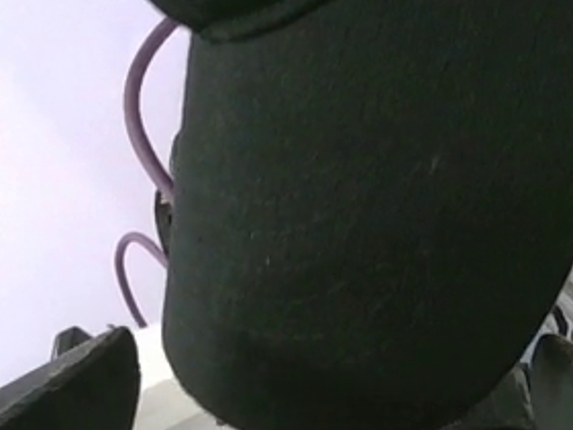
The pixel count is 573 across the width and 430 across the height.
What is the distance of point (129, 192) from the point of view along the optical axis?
85.4 cm

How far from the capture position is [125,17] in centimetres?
80.3

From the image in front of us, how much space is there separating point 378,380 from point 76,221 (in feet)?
2.52

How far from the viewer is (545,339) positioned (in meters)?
0.14

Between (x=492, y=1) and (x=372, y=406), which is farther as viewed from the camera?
(x=372, y=406)

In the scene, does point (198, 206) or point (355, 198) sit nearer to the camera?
point (355, 198)

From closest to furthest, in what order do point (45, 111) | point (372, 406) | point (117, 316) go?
point (372, 406)
point (45, 111)
point (117, 316)

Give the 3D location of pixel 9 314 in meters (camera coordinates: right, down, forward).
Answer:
(-0.294, 0.108, 0.881)

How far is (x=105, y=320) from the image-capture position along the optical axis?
2.936ft

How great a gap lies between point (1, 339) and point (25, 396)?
832 millimetres

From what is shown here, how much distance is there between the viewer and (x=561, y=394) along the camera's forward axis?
12.0 cm

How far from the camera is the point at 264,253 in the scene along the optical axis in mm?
130

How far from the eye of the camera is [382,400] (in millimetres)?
128

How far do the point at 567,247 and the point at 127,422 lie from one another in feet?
0.26

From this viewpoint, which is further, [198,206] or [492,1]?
[198,206]

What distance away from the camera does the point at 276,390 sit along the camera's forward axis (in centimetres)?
13.7

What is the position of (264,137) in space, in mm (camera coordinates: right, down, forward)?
(-3, -12, 124)

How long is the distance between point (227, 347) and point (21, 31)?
2.389 feet

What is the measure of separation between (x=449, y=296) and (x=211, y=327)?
0.05 meters

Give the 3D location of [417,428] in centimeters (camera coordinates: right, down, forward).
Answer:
(2.2, 3.5, 12.9)

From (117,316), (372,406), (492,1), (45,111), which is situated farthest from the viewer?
(117,316)

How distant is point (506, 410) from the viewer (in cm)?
54.1

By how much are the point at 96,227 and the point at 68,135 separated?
9.9 cm
